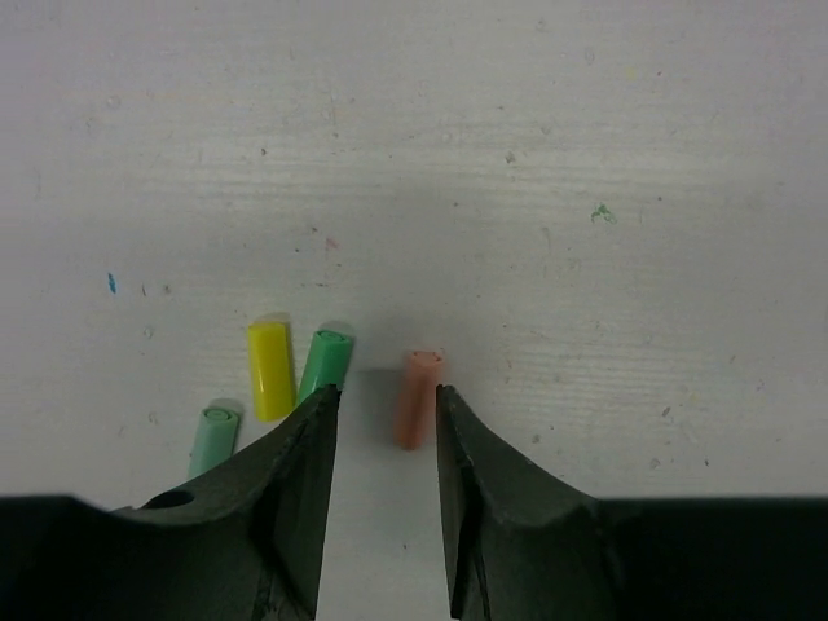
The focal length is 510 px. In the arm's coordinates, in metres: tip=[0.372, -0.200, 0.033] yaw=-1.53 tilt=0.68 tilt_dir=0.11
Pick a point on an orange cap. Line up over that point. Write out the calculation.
Orange cap: at (423, 365)
Where the gripper would land: (399, 380)
Error right in the picture ≈ 0.008 m
Error up in the picture ≈ 0.006 m
Picture right, in the arm's axes = (cos(yaw), sin(yaw)) = (cos(-1.53), sin(-1.53)) = (0.041, -0.999)
Picture up, in the arm's axes = (-sin(yaw), cos(yaw)) = (0.999, 0.041)
Move = error right × picture right + error up × picture up = 0.008 × (0.041, -0.999) + 0.006 × (0.999, 0.041) = (0.006, -0.008) m
Goal = tip + move = (0.372, -0.200) + (0.006, -0.008) = (0.378, -0.208) m
Length of the move = √(0.006² + (-0.008)²) = 0.010 m
Lined up already (within 0.02 m)? 0.010 < 0.02, so yes
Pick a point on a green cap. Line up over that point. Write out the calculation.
Green cap: at (329, 356)
Where the gripper would land: (399, 380)
Error right in the picture ≈ -0.022 m
Error up in the picture ≈ 0.009 m
Picture right, in the arm's axes = (cos(yaw), sin(yaw)) = (cos(-1.53), sin(-1.53)) = (0.041, -0.999)
Picture up, in the arm's axes = (-sin(yaw), cos(yaw)) = (0.999, 0.041)
Move = error right × picture right + error up × picture up = -0.022 × (0.041, -0.999) + 0.009 × (0.999, 0.041) = (0.008, 0.022) m
Goal = tip + move = (0.372, -0.200) + (0.008, 0.022) = (0.380, -0.178) m
Length of the move = √(0.008² + 0.022²) = 0.023 m
Lined up already (within 0.02 m)? 0.023 ≥ 0.02, so no
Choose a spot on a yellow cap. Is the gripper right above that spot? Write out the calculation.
Yellow cap: at (268, 337)
Where the gripper would land: (399, 380)
Error right in the picture ≈ -0.041 m
Error up in the picture ≈ 0.015 m
Picture right, in the arm's axes = (cos(yaw), sin(yaw)) = (cos(-1.53), sin(-1.53)) = (0.041, -0.999)
Picture up, in the arm's axes = (-sin(yaw), cos(yaw)) = (0.999, 0.041)
Move = error right × picture right + error up × picture up = -0.041 × (0.041, -0.999) + 0.015 × (0.999, 0.041) = (0.013, 0.042) m
Goal = tip + move = (0.372, -0.200) + (0.013, 0.042) = (0.385, -0.158) m
Length of the move = √(0.013² + 0.042²) = 0.044 m
Lined up (within 0.02 m)? 0.044 ≥ 0.02, so no
